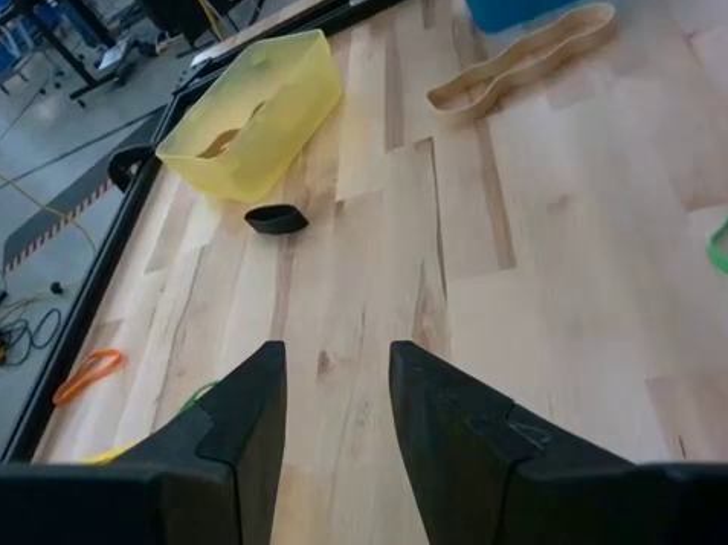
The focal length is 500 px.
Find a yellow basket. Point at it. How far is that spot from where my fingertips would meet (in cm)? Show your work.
Where the fingertips would meet: pixel (340, 361), depth ≈ 11.0 cm
Yellow basket: pixel (234, 142), depth ≈ 45.1 cm
Forward = object depth - fingertip depth = 45.1 - 11.0 = 34.1 cm
Right of the fingertips ≈ -6.5 cm
Down from the fingertips ≈ -14.0 cm
Total distance = √(forward² + right² + down²) = √(34.1² + (-6.5)² + (-14.0)²) = 37.4 cm
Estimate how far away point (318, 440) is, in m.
0.294
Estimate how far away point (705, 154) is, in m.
0.278
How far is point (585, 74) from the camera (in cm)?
36.5
